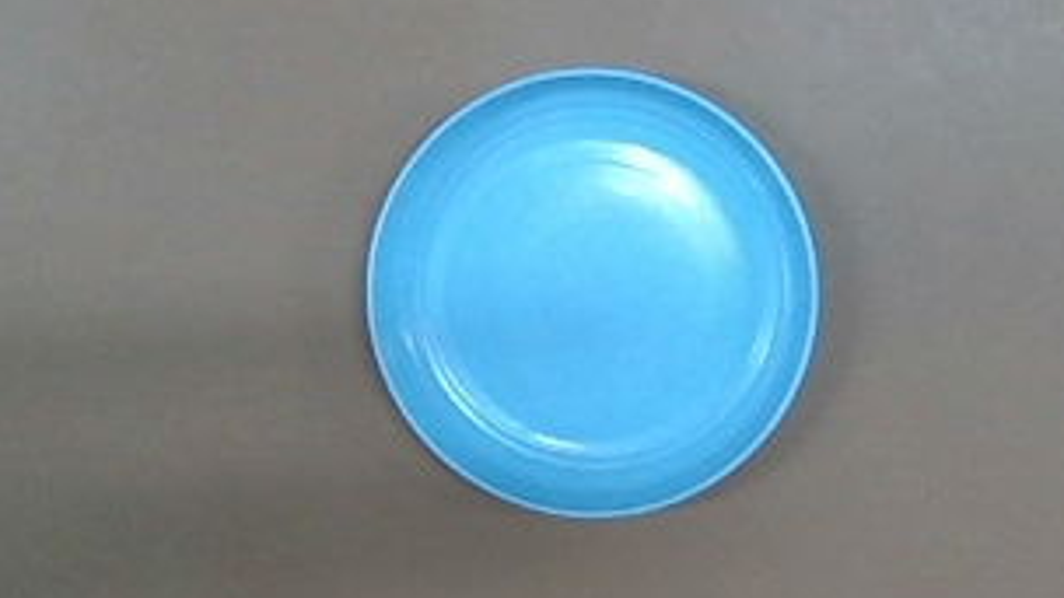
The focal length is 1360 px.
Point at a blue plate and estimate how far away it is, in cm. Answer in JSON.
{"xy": [593, 253], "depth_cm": 60.8}
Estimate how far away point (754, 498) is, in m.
0.62
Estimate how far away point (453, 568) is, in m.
0.63
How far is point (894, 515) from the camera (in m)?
0.62
